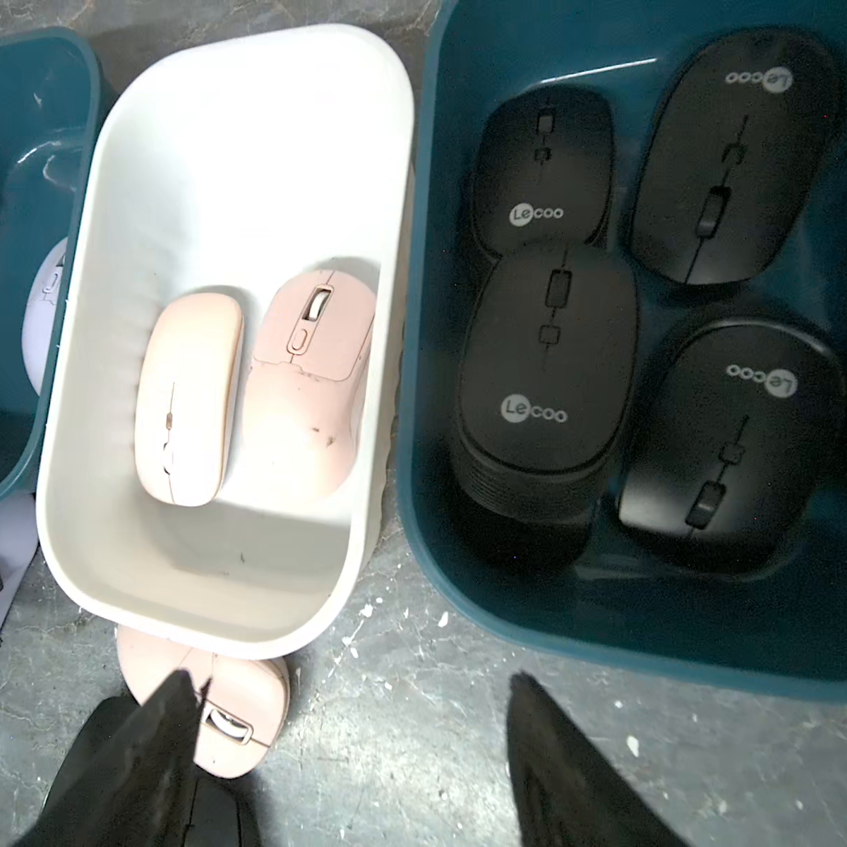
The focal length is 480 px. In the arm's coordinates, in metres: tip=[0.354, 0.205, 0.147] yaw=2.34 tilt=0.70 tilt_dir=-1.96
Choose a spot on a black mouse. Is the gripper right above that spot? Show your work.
Black mouse: pixel (751, 107)
Going straight down, the gripper lands at: (450, 589)
Offset right in the image: about 0.119 m
Offset up in the image: about 0.172 m
Image right, in the arm's axes = (cos(yaw), sin(yaw)) = (cos(2.34), sin(2.34)) = (-0.696, 0.718)
Image up, in the arm's axes = (-sin(yaw), cos(yaw)) = (-0.718, -0.696)
Move = offset right * image right + offset up * image up = 0.119 * (-0.696, 0.718) + 0.172 * (-0.718, -0.696) = (-0.206, -0.034) m
Target = tip + move = (0.354, 0.205) + (-0.206, -0.034) = (0.148, 0.171) m
Distance to move = sqrt((-0.206)^2 + (-0.034)^2) = 0.209 m
Lined up (within 0.02 m)? 0.209 >= 0.02, so no
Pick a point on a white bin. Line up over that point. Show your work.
White bin: pixel (252, 154)
Going straight down, the gripper lands at: (450, 589)
Offset right in the image: about -0.097 m
Offset up in the image: about 0.208 m
Image right, in the arm's axes = (cos(yaw), sin(yaw)) = (cos(2.34), sin(2.34)) = (-0.696, 0.718)
Image up, in the arm's axes = (-sin(yaw), cos(yaw)) = (-0.718, -0.696)
Move = offset right * image right + offset up * image up = -0.097 * (-0.696, 0.718) + 0.208 * (-0.718, -0.696) = (-0.082, -0.214) m
Target = tip + move = (0.354, 0.205) + (-0.082, -0.214) = (0.272, -0.009) m
Distance to move = sqrt((-0.082)^2 + (-0.214)^2) = 0.229 m
Lined up already (within 0.02 m)? 0.229 >= 0.02, so no
